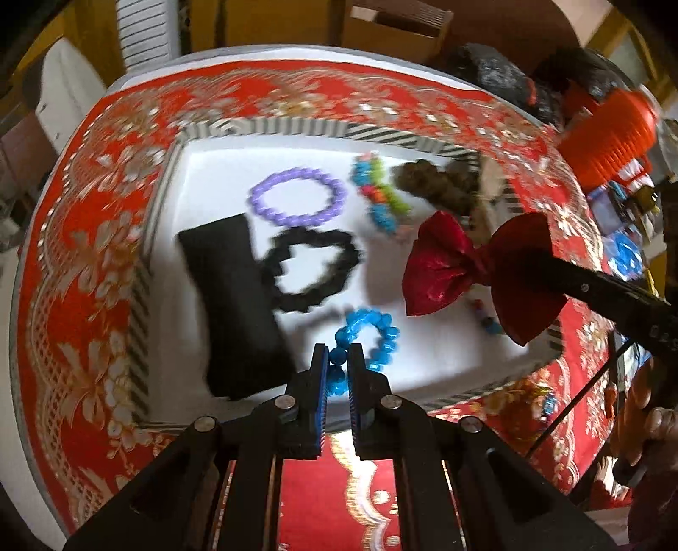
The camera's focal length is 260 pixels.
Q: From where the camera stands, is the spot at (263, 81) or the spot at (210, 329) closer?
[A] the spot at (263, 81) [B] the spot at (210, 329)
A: [B]
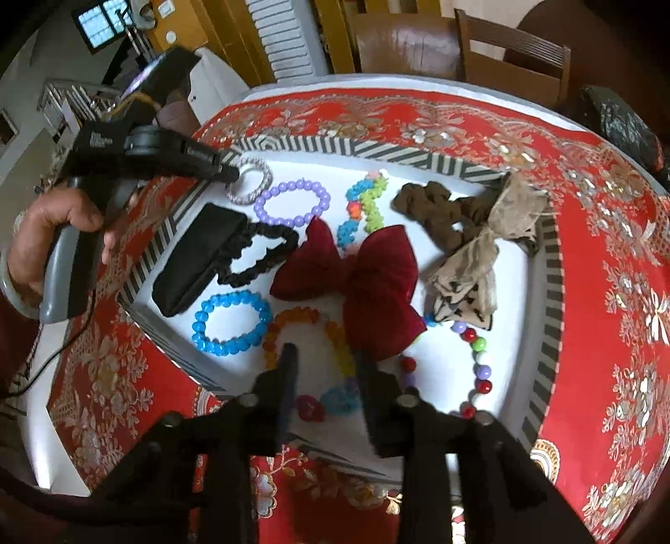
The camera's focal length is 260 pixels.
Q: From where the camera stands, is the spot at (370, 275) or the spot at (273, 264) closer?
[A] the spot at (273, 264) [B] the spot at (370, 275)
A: [B]
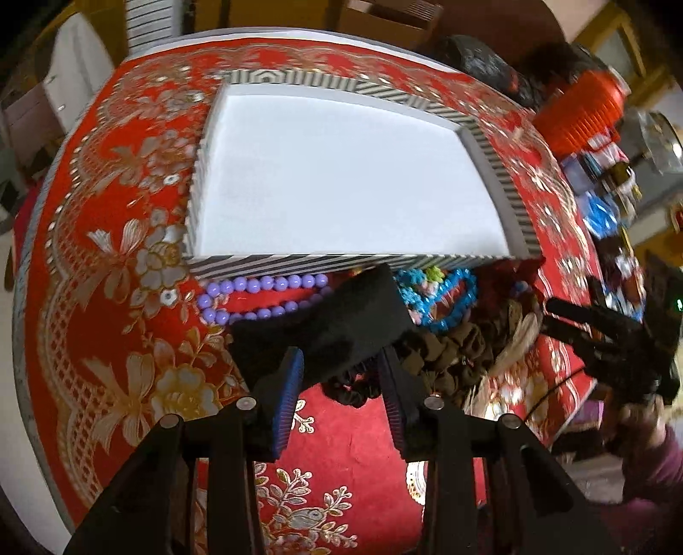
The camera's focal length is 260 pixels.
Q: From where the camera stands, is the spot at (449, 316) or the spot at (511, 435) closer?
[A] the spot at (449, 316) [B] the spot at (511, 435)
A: [B]
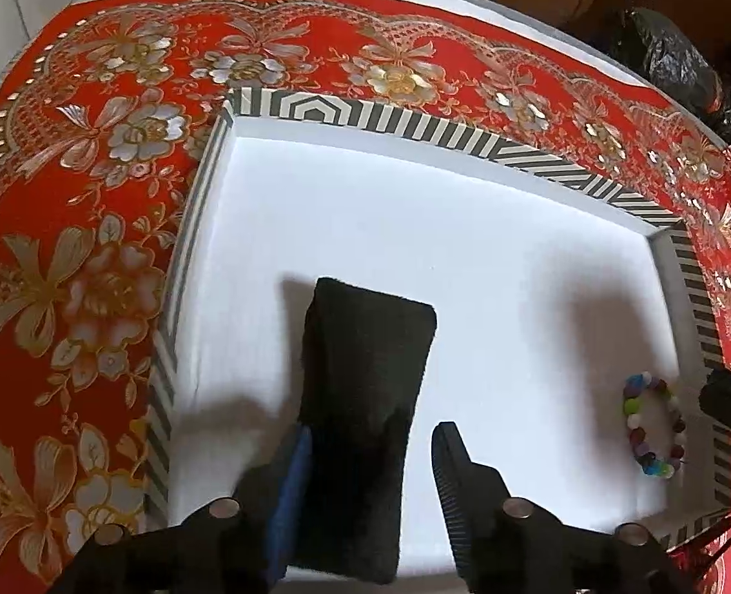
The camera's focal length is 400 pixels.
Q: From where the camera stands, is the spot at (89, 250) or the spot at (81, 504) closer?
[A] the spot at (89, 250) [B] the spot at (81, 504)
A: [B]
